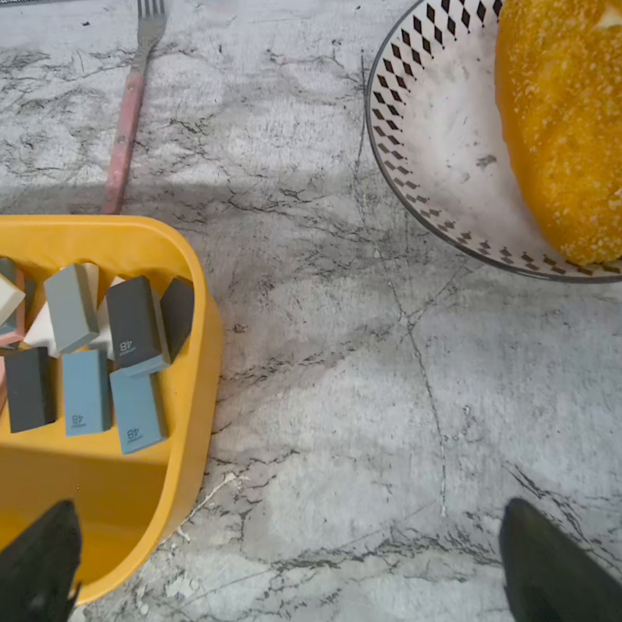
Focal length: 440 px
gap between jaw tips and the crusty bun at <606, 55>?
Options: 5.7 inches | 8.7 inches | 13.5 inches
8.7 inches
What's the sideways correction so the jaws line up with the dark eraser at <29, 370>?
Options: 6.4 inches right | 6.4 inches left
6.4 inches left
sideways offset the patterned bowl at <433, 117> vs gripper
Options: 3.5 inches left | 3.5 inches right
3.5 inches right
How far ahead along the tool axis is the dark eraser at <29, 370> from the TCP?
Options: 5.9 inches | 3.7 inches
5.9 inches
Estimate how much forward motion is left before the fingertips draw even with the patterned bowl.
Options: 9.3 inches | 6.3 inches | 13.8 inches
9.3 inches
